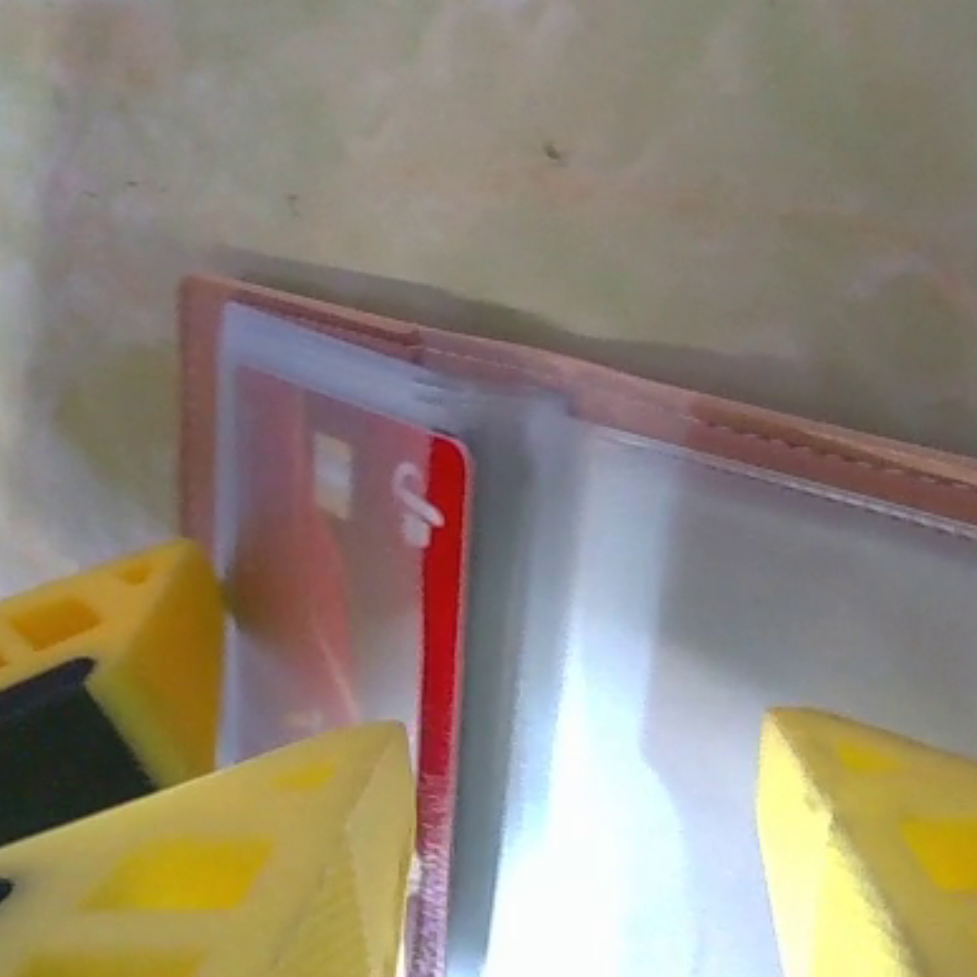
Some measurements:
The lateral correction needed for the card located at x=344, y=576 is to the left.
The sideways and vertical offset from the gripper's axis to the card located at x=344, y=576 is 0.036 m left and 0.020 m down.
